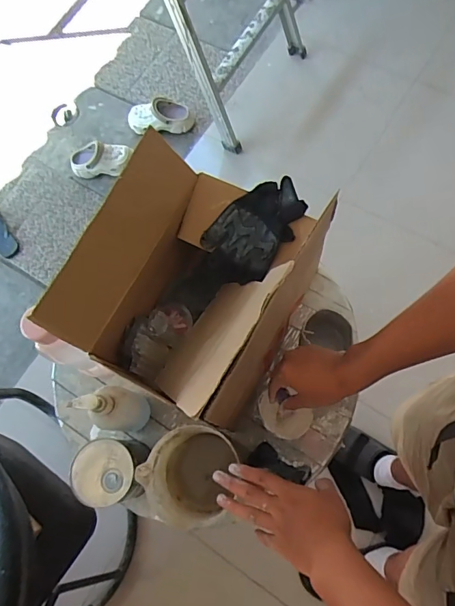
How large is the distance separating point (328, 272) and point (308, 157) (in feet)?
1.937

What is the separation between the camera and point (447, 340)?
47.6cm

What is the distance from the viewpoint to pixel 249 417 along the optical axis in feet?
2.746

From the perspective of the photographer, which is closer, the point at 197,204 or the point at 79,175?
the point at 197,204

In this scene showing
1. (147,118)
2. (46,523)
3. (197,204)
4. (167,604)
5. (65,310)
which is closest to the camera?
(65,310)

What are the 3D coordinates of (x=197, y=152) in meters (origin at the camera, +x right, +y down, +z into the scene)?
(-0.126, -0.622, 1.857)

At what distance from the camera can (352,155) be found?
1888mm

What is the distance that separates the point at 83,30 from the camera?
2183 mm

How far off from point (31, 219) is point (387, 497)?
160.9 centimetres

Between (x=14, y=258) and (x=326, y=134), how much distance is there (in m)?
1.344

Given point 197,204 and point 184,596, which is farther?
point 184,596

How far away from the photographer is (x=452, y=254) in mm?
1486

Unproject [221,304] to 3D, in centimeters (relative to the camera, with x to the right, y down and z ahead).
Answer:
(-1.1, 0.2, 82.2)

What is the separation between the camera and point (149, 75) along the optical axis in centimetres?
195.6

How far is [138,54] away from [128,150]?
0.560 m

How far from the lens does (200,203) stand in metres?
0.785

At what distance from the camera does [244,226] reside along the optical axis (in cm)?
75.3

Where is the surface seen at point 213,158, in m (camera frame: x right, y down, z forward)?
(-0.057, -0.587, 1.824)

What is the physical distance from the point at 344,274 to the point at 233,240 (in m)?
0.866

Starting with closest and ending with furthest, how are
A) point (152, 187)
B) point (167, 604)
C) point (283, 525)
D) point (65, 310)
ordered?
point (283, 525) < point (65, 310) < point (152, 187) < point (167, 604)

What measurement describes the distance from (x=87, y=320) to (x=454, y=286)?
1.634 ft

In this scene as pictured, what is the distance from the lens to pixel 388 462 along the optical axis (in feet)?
3.940

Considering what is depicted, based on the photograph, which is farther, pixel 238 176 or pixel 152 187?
pixel 238 176
